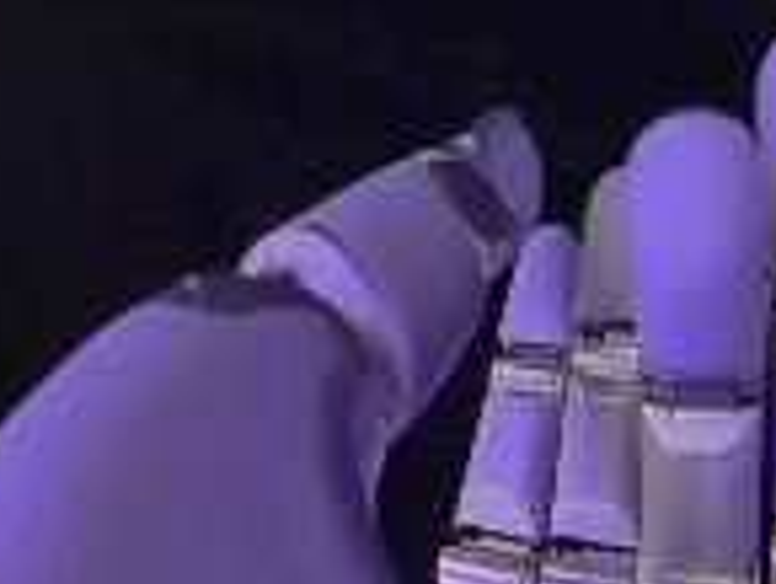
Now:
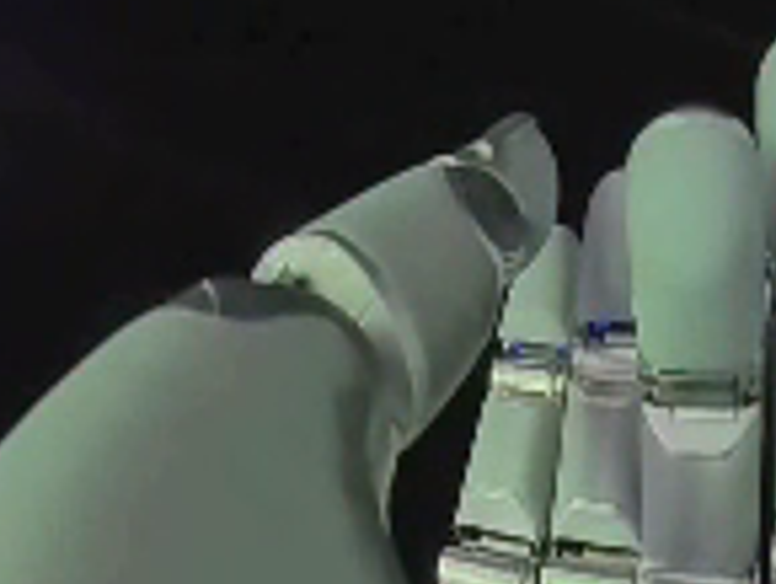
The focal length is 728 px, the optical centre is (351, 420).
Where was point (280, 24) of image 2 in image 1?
out of view
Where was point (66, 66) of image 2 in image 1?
[78, 16]
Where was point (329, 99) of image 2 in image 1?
[341, 39]
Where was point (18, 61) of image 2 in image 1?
[29, 13]
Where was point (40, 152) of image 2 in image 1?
[53, 101]
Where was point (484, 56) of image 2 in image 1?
out of view
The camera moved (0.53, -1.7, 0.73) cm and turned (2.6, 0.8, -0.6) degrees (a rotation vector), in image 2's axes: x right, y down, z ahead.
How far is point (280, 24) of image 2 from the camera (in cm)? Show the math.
In image 1: out of view, so can't triangulate
Depth ≈ 73.8 cm
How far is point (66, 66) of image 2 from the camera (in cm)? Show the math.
In image 1: (78, 16)
Lens distortion: too large to triangulate
Depth ≈ 80.6 cm
